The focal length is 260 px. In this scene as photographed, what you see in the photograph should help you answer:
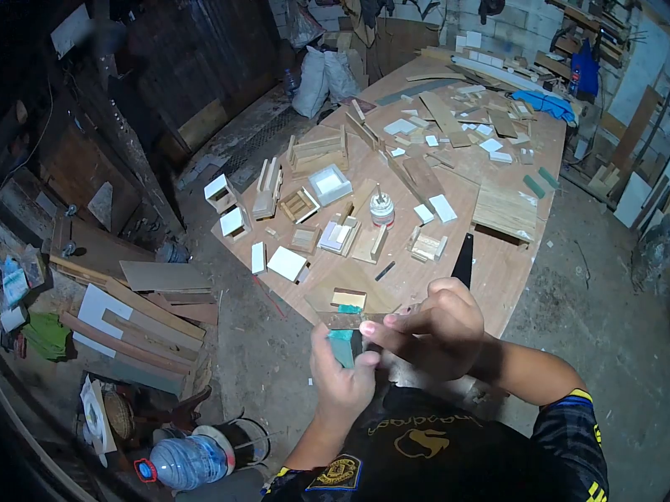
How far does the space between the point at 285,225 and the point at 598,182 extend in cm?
273.7

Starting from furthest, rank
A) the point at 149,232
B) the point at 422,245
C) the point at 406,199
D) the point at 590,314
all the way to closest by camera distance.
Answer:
the point at 149,232 → the point at 590,314 → the point at 406,199 → the point at 422,245

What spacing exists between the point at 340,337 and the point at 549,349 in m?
1.733

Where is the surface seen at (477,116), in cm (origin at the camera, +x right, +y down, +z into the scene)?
(72.1, -71.9, 106.3)

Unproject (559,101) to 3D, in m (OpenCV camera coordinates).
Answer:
(1.353, -0.974, 0.934)

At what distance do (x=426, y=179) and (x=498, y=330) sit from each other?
0.624 meters

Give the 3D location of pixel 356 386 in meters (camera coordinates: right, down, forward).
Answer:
(0.019, 0.138, 0.237)

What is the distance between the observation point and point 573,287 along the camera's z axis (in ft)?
4.064

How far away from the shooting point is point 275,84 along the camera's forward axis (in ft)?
12.573

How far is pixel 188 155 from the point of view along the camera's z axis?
2.997 metres

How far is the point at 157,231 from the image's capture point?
2671 millimetres

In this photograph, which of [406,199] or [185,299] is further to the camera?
[185,299]

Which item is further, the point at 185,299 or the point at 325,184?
the point at 185,299

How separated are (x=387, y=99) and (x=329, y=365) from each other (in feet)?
4.759

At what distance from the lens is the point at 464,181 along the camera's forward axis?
3.037 ft

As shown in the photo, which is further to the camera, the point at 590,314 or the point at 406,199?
the point at 590,314

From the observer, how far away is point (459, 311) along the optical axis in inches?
7.50

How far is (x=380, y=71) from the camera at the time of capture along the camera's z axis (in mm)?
2519

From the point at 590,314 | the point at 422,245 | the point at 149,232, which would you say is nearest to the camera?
the point at 422,245

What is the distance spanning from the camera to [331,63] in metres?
2.193

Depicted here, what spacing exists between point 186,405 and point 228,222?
130.7 centimetres

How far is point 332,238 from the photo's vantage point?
883 millimetres

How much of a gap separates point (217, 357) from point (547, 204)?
2095mm
